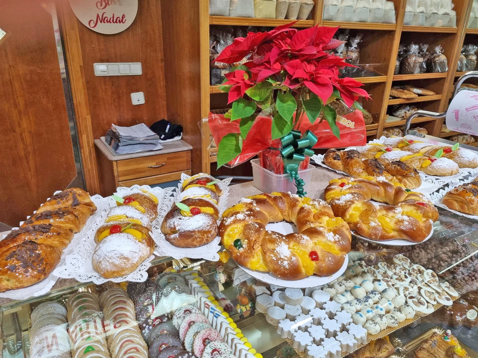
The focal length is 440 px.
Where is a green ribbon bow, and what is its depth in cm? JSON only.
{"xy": [297, 155], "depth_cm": 111.9}
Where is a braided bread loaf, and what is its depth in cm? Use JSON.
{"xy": [290, 247], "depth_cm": 91.8}
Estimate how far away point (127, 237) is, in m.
0.911
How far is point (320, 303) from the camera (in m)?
1.058
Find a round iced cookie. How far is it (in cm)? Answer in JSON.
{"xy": [162, 330], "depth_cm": 97.3}
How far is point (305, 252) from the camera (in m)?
0.915
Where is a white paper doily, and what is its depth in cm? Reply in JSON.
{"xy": [88, 244], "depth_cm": 95.5}
